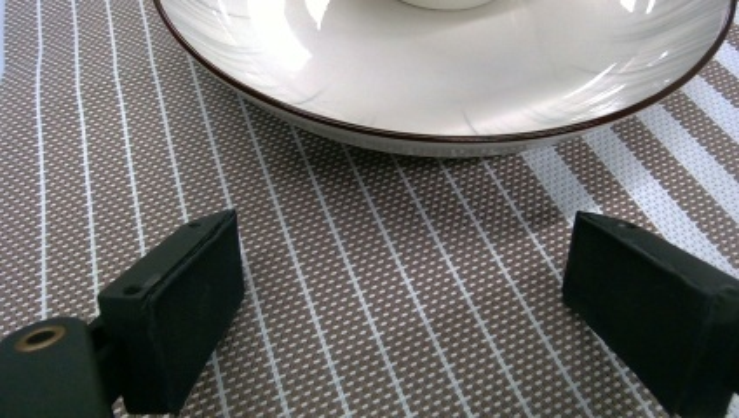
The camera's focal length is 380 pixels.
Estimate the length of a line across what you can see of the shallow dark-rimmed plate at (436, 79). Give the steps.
Physical size ≈ 11.2 cm
Edges: (223, 79), (689, 79)
Apparent size = 689 - 223 = 466 px
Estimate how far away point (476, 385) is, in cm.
8.8
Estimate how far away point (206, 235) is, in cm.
7.6
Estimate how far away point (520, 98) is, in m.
0.12
